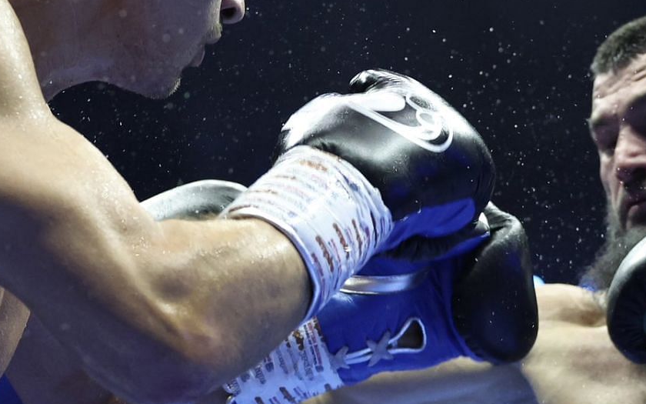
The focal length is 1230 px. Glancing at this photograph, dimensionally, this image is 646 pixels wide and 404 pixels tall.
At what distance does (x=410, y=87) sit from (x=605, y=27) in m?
4.14

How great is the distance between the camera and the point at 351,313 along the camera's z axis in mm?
1956

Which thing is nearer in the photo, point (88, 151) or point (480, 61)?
point (88, 151)

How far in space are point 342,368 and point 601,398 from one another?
91 cm

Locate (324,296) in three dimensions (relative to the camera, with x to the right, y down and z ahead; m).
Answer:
(0.00, 0.10, 1.38)

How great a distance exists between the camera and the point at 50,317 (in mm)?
1197

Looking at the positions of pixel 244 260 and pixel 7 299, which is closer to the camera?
pixel 244 260

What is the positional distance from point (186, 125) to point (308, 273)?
378 centimetres

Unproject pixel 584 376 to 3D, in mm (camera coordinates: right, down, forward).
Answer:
(581, 388, 2733)

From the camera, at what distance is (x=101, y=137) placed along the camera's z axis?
4667 mm

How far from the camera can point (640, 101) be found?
2.86 metres

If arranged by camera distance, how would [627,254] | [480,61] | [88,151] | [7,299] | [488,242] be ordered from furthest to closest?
[480,61]
[627,254]
[488,242]
[7,299]
[88,151]

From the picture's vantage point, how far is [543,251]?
6.47 m

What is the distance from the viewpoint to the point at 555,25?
552 centimetres

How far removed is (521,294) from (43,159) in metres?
0.96

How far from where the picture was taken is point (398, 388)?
2.82 metres

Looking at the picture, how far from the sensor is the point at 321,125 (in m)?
1.53

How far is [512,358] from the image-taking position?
77.5 inches

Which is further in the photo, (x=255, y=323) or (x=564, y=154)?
(x=564, y=154)

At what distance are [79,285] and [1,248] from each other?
3.2 inches

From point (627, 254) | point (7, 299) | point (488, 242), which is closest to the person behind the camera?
point (7, 299)

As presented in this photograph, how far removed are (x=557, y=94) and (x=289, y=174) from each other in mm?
4567

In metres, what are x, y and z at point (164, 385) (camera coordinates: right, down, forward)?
(-0.15, 0.18, 1.22)
